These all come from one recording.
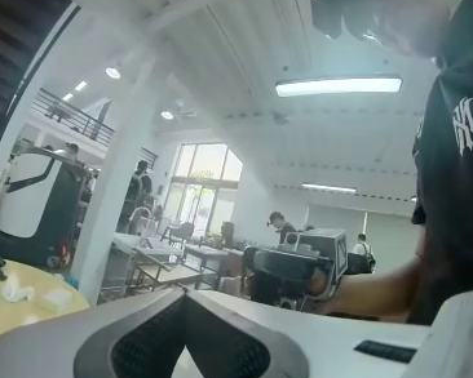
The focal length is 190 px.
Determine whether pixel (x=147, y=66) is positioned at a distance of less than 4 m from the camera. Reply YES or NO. YES
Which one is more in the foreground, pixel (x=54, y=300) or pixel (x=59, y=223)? pixel (x=54, y=300)
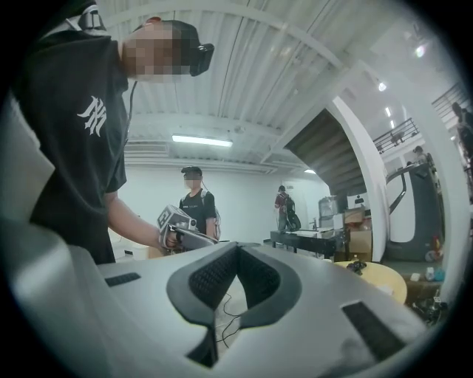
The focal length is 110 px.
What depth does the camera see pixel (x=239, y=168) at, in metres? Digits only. 3.2
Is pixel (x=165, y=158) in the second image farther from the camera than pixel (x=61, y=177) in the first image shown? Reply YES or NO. YES
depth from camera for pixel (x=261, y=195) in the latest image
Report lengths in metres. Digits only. 3.5
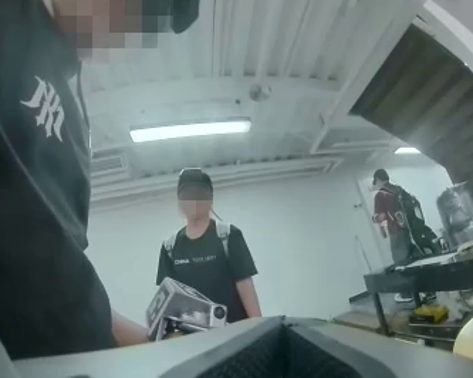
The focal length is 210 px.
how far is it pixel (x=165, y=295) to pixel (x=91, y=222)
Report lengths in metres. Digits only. 3.5
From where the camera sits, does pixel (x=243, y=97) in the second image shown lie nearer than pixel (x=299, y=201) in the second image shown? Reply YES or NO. YES
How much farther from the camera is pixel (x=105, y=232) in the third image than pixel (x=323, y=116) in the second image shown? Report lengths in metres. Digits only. 1.5
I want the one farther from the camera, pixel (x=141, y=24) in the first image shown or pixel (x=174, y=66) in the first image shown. pixel (x=174, y=66) in the first image shown
